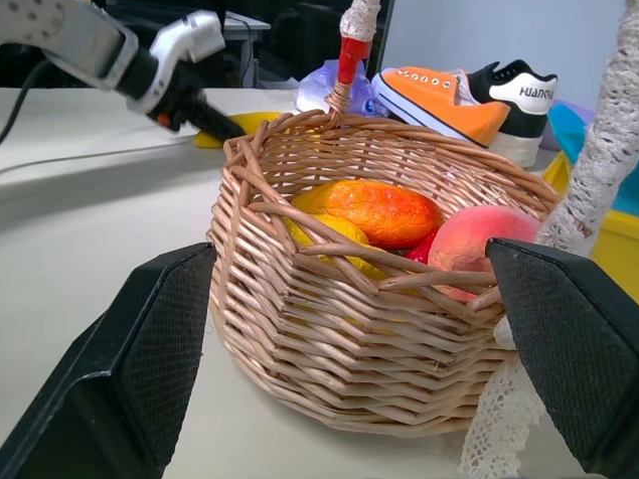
**Question:** So how far away from us is pixel (513, 432) in this picture? Use mm.
**Answer:** 161 mm

**Question:** Which is closest to the camera between pixel (202, 156) and pixel (176, 38)?
**Answer:** pixel (176, 38)

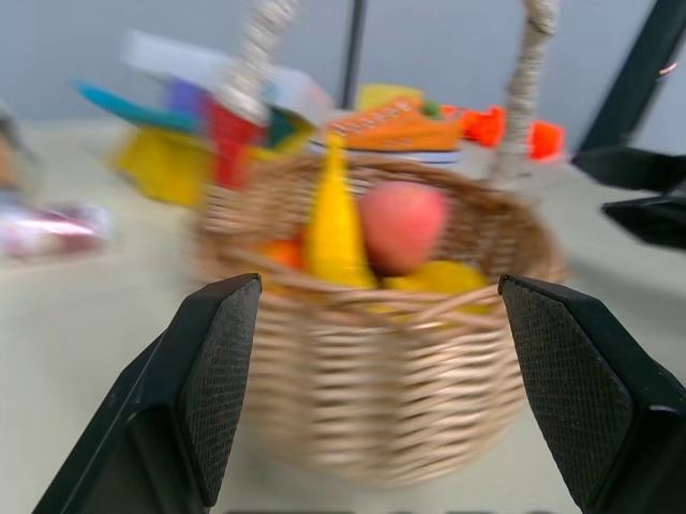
**Question:** So how far away from us is pixel (456, 131) in this picture? Use mm.
**Answer:** 628 mm

**Question:** Which is closest to the camera between pixel (336, 176) and pixel (262, 29)?
**Answer:** pixel (262, 29)

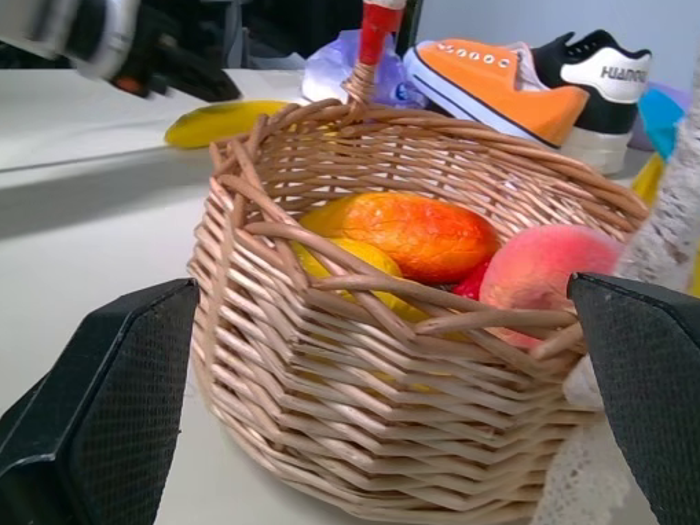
**Question:** So how far away from us is pixel (48, 41) in this picture? Use mm.
**Answer:** 327 mm

**Question:** Which is closest to the camera between pixel (369, 74) and pixel (123, 193)?
**Answer:** pixel (369, 74)

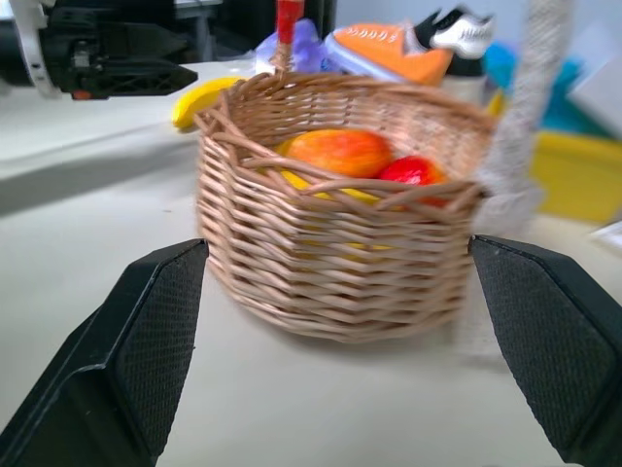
**Question:** So how far away from us is pixel (577, 320) in this picture? Use mm.
**Answer:** 63 mm

**Question:** Which is closest to the camera between pixel (95, 67) and pixel (566, 371)?
**Answer:** pixel (566, 371)

